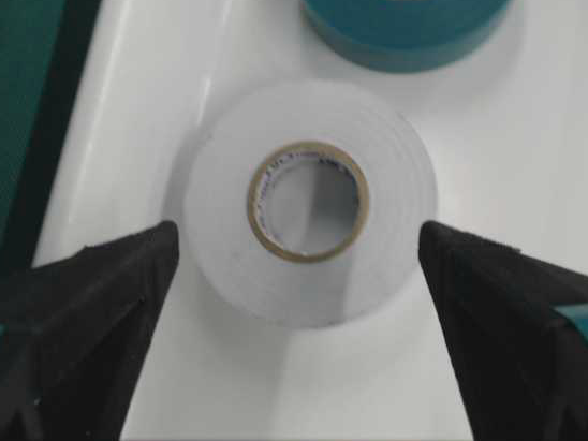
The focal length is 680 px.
the surface at (395, 375) depth value (centimeters): 21
the surface at (394, 267) depth value (centimeters): 20
the surface at (467, 47) depth value (centimeters): 21
the surface at (59, 199) depth value (centimeters): 19
the surface at (511, 210) depth value (centimeters): 21
the surface at (279, 325) depth value (centimeters): 22
